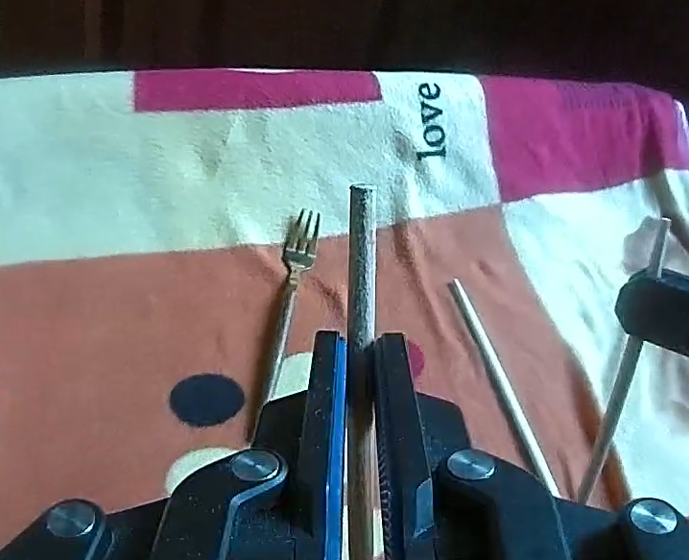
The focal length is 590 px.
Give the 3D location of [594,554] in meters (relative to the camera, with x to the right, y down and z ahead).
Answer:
(0.034, 0.039, 0.070)

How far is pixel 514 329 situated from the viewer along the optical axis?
0.36 m

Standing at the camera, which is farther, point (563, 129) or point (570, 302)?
point (563, 129)

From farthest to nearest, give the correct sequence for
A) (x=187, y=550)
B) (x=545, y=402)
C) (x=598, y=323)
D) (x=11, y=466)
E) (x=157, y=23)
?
(x=157, y=23)
(x=598, y=323)
(x=545, y=402)
(x=11, y=466)
(x=187, y=550)

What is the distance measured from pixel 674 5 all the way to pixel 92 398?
3.226 feet

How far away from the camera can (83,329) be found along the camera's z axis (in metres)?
0.28

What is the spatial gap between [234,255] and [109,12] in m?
0.52

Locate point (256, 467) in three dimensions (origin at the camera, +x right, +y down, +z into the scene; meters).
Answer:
(-0.013, 0.028, 0.084)

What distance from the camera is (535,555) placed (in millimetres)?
67

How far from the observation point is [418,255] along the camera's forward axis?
0.37 metres

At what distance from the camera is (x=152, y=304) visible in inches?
11.92

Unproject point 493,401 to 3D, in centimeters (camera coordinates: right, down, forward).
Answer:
(8.3, 7.0, 32.2)

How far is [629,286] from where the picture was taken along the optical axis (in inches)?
6.34

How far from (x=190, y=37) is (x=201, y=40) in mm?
17

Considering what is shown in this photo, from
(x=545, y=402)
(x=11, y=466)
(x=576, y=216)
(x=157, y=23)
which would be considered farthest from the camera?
(x=157, y=23)

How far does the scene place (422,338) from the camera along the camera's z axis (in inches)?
13.26

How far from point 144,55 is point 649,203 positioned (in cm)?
64.7

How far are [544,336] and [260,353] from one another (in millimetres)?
179

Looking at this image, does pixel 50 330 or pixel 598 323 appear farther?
pixel 598 323

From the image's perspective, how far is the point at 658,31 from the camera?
83.1 cm

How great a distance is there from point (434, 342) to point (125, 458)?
18.0 cm

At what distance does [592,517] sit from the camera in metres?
0.08

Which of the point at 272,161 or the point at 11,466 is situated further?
the point at 272,161
